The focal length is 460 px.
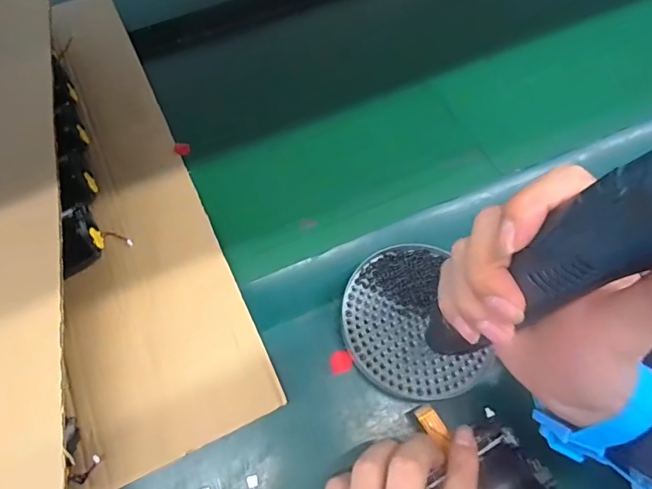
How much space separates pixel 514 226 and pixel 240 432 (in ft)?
0.775

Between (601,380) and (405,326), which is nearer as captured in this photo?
(601,380)

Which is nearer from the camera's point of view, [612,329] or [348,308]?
[612,329]

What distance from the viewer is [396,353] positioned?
35.6 cm

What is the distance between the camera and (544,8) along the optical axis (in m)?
0.582

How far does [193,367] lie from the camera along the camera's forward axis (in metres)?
0.343

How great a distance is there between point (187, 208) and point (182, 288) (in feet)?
0.258

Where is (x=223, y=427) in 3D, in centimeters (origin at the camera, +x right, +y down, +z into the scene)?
(-7.5, 12.8, 32.5)

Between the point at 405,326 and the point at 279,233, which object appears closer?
the point at 405,326

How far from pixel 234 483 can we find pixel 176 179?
10.15 inches

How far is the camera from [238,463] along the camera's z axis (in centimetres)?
32.7

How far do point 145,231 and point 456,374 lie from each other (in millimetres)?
278

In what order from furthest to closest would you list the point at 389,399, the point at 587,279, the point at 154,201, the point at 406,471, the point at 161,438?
the point at 154,201 → the point at 389,399 → the point at 161,438 → the point at 406,471 → the point at 587,279

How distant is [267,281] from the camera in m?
0.377

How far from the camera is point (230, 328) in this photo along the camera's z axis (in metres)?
0.357

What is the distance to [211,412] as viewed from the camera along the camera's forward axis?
12.95 inches

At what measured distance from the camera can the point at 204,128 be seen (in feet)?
1.484

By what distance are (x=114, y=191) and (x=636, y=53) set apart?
0.609 metres

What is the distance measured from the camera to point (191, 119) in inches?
17.90

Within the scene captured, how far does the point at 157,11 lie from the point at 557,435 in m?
0.622

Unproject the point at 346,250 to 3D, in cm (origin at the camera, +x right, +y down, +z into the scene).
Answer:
(1.4, 0.4, 39.4)

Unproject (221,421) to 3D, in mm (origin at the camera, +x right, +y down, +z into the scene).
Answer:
(-76, 125, 327)

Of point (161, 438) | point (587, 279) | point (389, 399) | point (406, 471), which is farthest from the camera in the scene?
point (389, 399)
